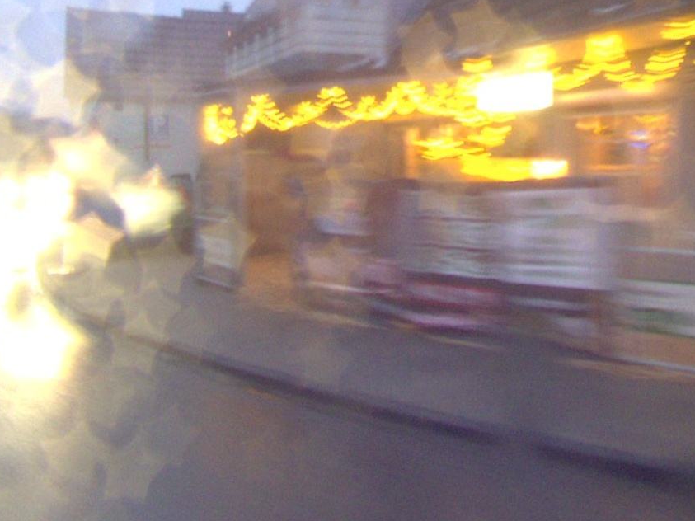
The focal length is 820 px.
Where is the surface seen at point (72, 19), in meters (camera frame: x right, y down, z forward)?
(-7.28, -6.21, 21.65)

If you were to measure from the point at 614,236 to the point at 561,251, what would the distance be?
1.53 feet

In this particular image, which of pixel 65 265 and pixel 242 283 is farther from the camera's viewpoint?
pixel 65 265

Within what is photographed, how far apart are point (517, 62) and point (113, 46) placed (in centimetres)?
1433

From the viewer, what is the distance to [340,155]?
580 inches

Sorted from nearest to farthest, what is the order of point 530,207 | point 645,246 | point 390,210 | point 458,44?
point 645,246 → point 530,207 → point 390,210 → point 458,44

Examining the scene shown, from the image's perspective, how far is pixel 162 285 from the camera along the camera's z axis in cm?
1289

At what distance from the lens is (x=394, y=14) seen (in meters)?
14.8

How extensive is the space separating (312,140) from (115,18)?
10.3 metres

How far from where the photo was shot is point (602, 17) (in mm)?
8780

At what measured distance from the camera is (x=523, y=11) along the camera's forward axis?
1107 cm

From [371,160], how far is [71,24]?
1094 cm

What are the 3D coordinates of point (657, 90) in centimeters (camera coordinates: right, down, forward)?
(316, -168, 812)

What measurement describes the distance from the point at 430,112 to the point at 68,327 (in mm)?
11047

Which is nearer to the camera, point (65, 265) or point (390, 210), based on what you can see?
point (390, 210)

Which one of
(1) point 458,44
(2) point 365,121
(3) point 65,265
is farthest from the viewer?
(3) point 65,265

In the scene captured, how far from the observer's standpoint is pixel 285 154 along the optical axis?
14.4 metres

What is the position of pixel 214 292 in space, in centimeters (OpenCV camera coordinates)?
(-180, 40, 1147)

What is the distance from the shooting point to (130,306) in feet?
36.7

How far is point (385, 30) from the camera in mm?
14957

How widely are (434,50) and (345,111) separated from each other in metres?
2.15

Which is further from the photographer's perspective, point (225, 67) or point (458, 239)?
point (225, 67)

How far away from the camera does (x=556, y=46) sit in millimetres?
9072
